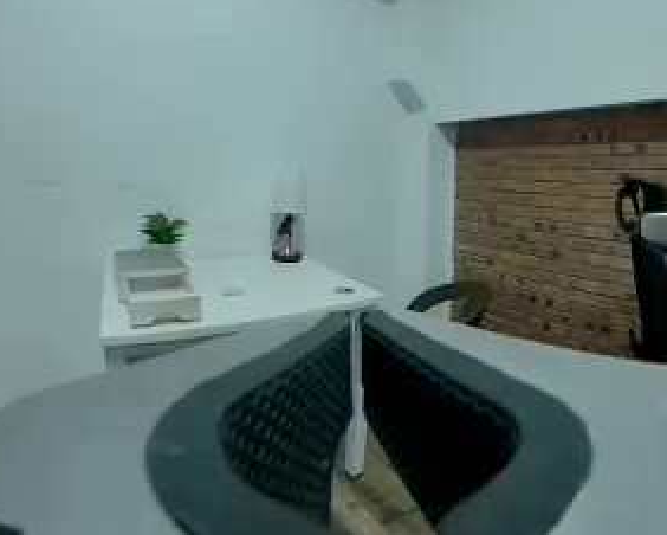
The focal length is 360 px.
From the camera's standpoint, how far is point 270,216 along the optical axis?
1.606 meters

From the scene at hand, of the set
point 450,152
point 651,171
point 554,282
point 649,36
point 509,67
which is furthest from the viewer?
point 450,152

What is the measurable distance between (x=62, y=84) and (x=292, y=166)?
1.012 meters

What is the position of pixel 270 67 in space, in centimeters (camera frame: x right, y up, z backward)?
(-29.4, 86.8, -139.9)

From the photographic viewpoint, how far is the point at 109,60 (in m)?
1.065

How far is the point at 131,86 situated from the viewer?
1139mm

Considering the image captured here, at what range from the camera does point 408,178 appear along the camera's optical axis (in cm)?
197.0

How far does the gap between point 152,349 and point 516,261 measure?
1.638 m

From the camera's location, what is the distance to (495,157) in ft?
5.659

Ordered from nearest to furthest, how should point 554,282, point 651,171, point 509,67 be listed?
point 651,171, point 509,67, point 554,282

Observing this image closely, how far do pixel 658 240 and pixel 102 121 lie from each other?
4.987ft

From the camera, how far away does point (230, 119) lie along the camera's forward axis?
1.383 meters

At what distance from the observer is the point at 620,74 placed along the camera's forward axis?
3.357ft

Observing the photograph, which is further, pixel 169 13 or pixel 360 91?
pixel 360 91

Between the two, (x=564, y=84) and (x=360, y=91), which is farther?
(x=360, y=91)

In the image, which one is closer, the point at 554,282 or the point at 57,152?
the point at 57,152

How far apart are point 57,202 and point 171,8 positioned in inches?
34.66

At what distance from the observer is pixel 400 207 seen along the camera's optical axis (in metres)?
2.031

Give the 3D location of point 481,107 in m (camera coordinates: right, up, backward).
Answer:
(0.751, 0.762, -1.571)

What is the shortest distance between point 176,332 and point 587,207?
1.637 meters

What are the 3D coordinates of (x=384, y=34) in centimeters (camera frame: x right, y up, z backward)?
(28.4, 127.1, -166.9)

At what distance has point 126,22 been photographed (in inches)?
40.98

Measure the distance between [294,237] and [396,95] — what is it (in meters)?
1.002
